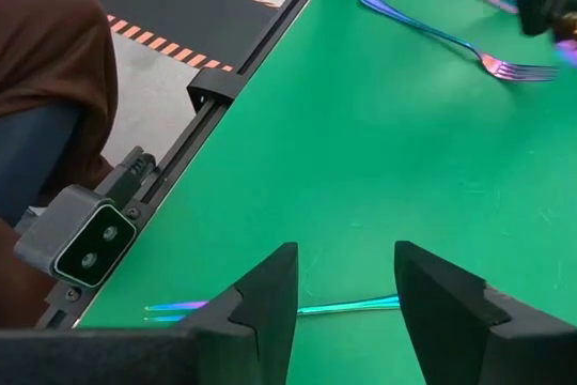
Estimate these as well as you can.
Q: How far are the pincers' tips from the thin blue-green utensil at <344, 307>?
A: Approx. 12.1 centimetres.
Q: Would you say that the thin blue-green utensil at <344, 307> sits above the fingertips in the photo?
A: No.
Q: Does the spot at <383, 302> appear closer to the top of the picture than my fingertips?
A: No.
